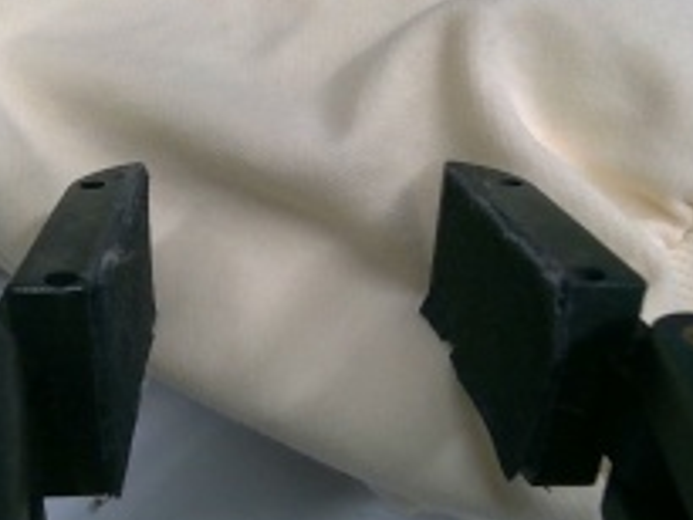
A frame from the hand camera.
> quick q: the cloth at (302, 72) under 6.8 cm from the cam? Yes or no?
no
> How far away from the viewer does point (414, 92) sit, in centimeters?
10.6 cm
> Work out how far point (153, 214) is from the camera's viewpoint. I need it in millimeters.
108 mm
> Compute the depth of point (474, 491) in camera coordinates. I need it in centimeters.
9.7 cm
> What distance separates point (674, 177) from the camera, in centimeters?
10.2 cm
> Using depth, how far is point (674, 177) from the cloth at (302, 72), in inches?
2.1 in
